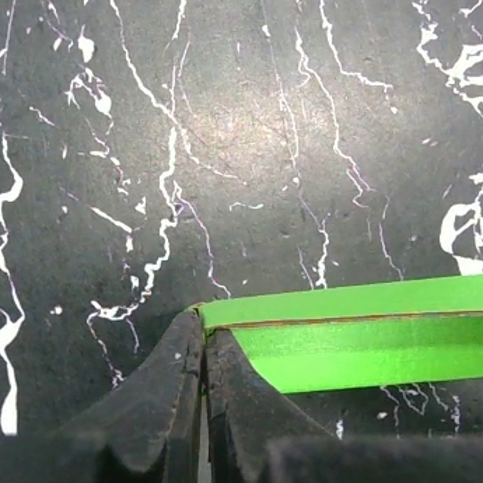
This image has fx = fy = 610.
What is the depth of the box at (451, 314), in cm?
16.7
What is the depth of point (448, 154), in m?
0.24
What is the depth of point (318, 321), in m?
0.15
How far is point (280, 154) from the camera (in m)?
0.24
